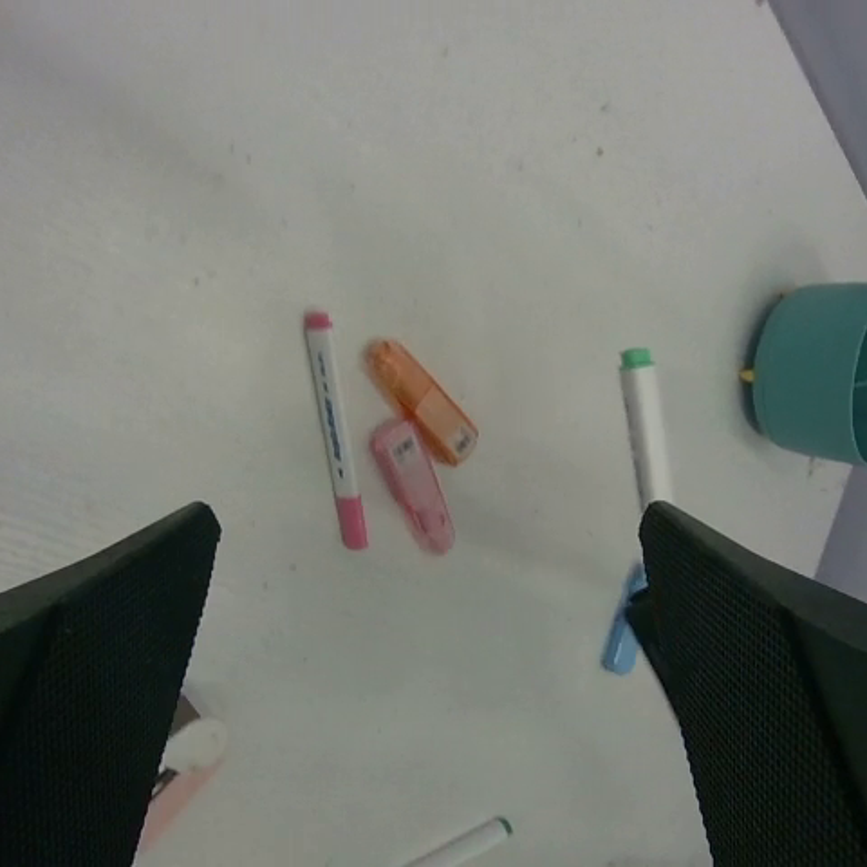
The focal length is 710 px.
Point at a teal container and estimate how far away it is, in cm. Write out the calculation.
Location: (837, 369)
Endpoints: (839, 284), (839, 461)
Size in pixels = 461 - 284 = 177 px
Real size ~ 14.0 cm
Depth = focal length * real size / size in pixels = 710 * 14.0 / 177 = 56.2 cm
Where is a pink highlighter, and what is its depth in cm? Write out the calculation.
Location: (412, 484)
Endpoints: (394, 497), (436, 476)
Size in pixels = sqrt((436 - 394)**2 + (497 - 476)**2) = 47 px
Real size ~ 2.6 cm
Depth = focal length * real size / size in pixels = 710 * 2.6 / 47 = 39.3 cm
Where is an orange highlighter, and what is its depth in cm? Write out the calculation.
Location: (421, 400)
Endpoints: (399, 415), (437, 384)
Size in pixels = sqrt((437 - 399)**2 + (415 - 384)**2) = 49 px
Real size ~ 2.6 cm
Depth = focal length * real size / size in pixels = 710 * 2.6 / 49 = 37.7 cm
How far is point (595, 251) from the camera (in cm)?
45.4
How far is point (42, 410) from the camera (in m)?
0.269
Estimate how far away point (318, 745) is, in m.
0.378
